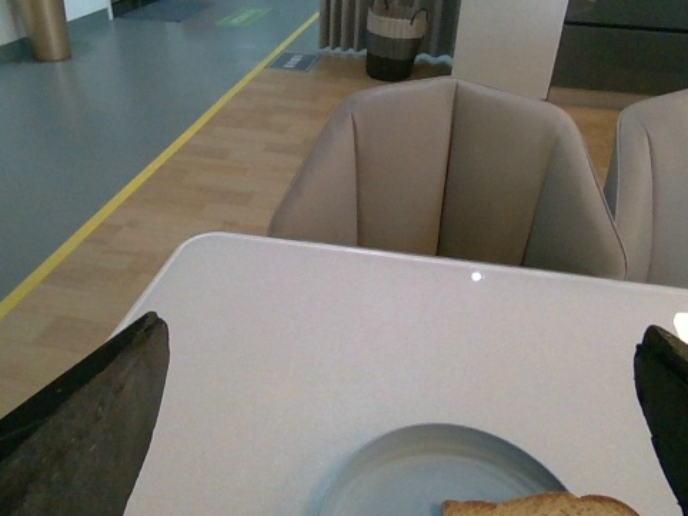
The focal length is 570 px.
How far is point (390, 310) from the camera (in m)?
0.66
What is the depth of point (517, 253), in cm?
82.7
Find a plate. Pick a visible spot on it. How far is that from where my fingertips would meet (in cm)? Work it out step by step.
Where the fingertips would meet: at (397, 337), depth ≈ 10.2 cm
Plate: at (384, 499), depth ≈ 43.8 cm
Ahead = object depth − fingertip depth = 43.8 − 10.2 = 33.6 cm
Right of the fingertips ≈ 2.0 cm
Down from the fingertips ≈ 19.6 cm
Distance = √(ahead² + right² + down²) = √(33.6² + 2.0² + 19.6²) = 39.0 cm
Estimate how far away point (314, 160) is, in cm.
80.8
